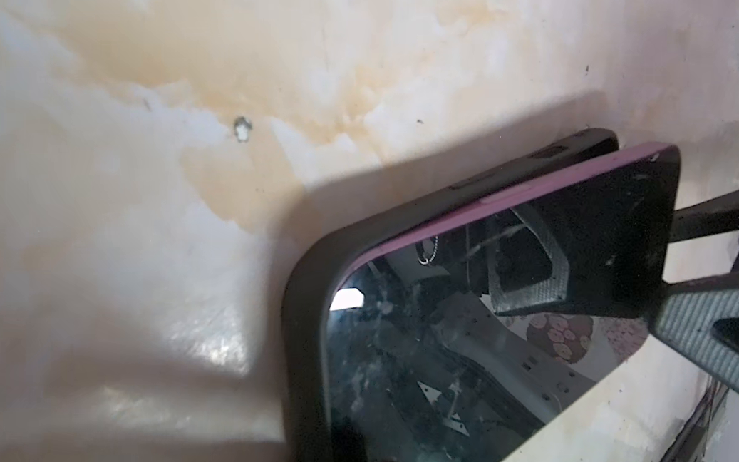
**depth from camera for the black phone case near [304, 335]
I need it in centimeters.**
8.3

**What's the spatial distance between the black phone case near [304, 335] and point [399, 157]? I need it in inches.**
1.7

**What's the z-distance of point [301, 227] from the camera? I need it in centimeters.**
8.8

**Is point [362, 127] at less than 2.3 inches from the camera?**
no

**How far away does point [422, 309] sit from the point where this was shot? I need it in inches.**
3.9

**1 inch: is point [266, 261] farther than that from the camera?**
yes

